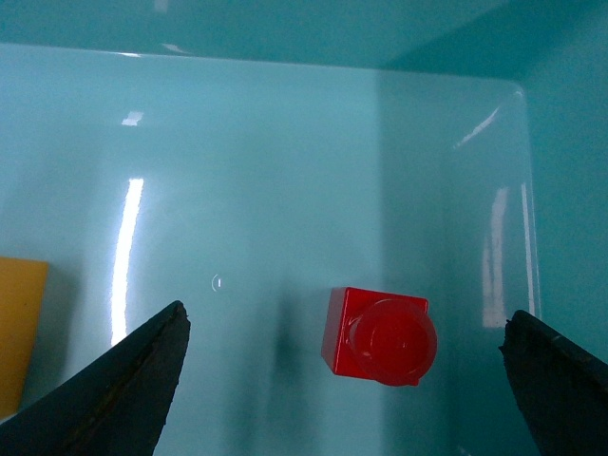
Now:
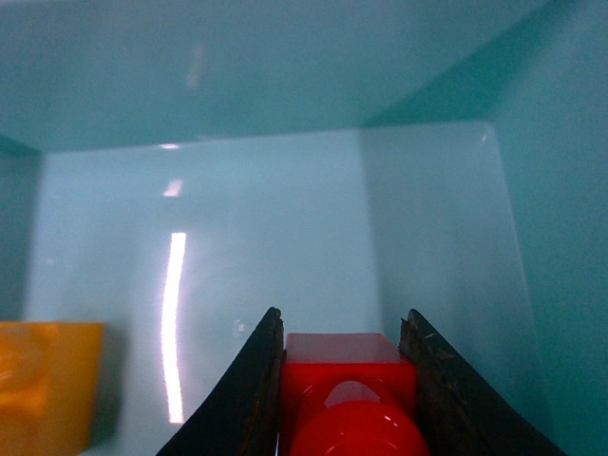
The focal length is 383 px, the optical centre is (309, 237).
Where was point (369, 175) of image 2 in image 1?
[382, 125]
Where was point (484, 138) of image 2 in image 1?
[513, 101]
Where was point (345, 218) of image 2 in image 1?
[349, 172]
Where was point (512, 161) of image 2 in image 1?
[544, 131]
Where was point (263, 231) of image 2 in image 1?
[252, 174]
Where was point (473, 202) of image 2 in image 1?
[493, 173]
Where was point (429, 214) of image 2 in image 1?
[445, 179]
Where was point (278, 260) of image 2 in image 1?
[267, 211]
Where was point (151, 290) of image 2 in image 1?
[106, 229]
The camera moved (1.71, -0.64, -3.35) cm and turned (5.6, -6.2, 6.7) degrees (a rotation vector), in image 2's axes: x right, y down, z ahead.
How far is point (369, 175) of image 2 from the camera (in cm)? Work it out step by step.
Match in image 1: (382, 125)
Lens distortion: small
Without the rotation = (382, 125) rotated by (-5.6, 6.2, -6.7) degrees = (412, 152)
Disparity in x = 412 - 369 = 43 px
Pixels from centre = 412 - 309 = 103 px
Depth = (focal length * move right - pixels from centre * move ahead) / disparity = (383 * 1.71 - 103 * (-3.35)) / 43 = (654.93 - (-345.05)) / 43 = 999.98 / 43 = 23.3 cm
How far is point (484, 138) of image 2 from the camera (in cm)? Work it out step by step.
Match in image 1: (513, 101)
Lens distortion: small
Without the rotation = (513, 101) rotated by (-5.6, 6.2, -6.7) degrees = (545, 109)
Disparity in x = 545 - 484 = 61 px
Pixels from centre = 545 - 309 = 236 px
Depth = (focal length * move right - pixels from centre * move ahead) / disparity = (383 * 1.71 - 236 * (-3.35)) / 61 = (654.93 - (-790.6)) / 61 = 1445.53 / 61 = 23.7 cm
